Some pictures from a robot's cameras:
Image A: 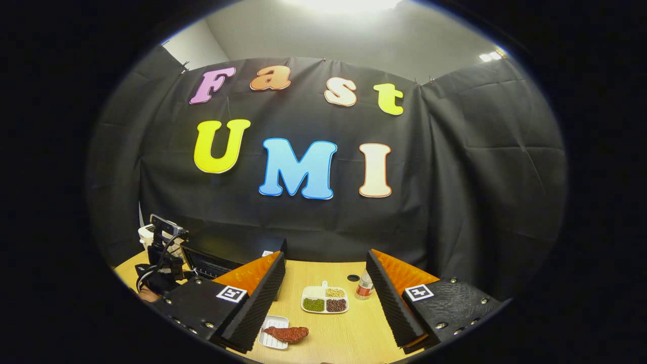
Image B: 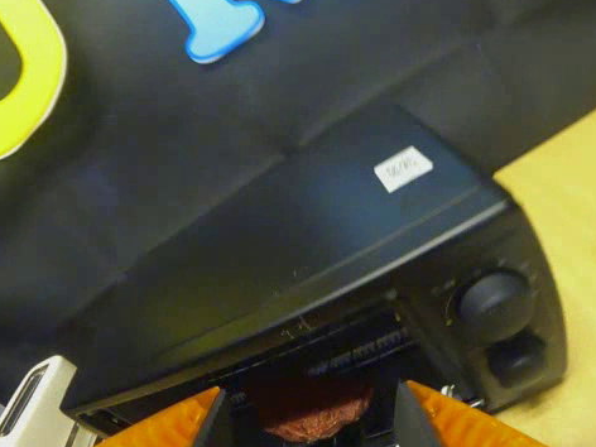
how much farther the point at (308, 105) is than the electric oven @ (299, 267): 24.6 centimetres
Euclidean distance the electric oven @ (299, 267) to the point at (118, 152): 37.9 centimetres
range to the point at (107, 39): 41.8 centimetres
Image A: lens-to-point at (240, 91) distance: 63.3 centimetres
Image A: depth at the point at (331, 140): 71.7 centimetres
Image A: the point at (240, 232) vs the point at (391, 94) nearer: the point at (240, 232)
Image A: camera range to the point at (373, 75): 75.2 centimetres
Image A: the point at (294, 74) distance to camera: 67.2 centimetres
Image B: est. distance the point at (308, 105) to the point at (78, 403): 41.3 centimetres
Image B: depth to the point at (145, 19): 41.0 centimetres
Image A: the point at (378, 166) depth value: 74.2 centimetres
